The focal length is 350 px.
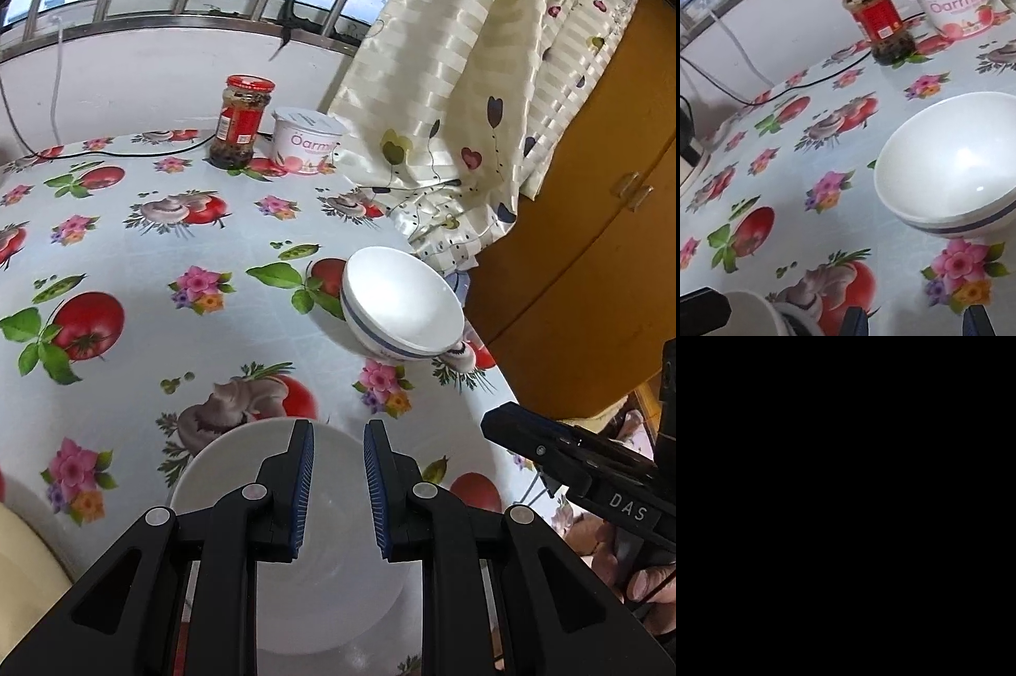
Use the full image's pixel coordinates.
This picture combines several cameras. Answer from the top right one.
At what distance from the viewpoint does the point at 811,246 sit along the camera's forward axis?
0.309m

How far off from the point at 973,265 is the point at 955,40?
35.6cm

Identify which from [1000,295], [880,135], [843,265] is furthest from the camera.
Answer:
[880,135]

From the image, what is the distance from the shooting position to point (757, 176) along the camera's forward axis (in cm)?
47.1

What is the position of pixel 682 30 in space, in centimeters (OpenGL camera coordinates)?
(-39.4, 32.8, -71.0)

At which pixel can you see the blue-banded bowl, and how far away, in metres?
[963,174], 0.249 metres

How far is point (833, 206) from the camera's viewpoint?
0.332 meters

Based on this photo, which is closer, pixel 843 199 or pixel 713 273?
pixel 843 199

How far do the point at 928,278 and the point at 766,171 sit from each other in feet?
0.981

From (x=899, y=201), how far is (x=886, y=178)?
0.063ft

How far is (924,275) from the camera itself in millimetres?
224

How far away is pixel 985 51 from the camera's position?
0.396 m

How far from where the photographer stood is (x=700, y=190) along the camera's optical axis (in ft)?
1.887

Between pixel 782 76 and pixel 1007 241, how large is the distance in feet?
2.138

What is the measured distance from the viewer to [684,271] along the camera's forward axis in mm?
421

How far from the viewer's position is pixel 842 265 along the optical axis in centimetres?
27.2

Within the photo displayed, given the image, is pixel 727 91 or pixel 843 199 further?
pixel 727 91

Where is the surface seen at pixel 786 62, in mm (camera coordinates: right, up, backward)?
(-138, 229, -733)
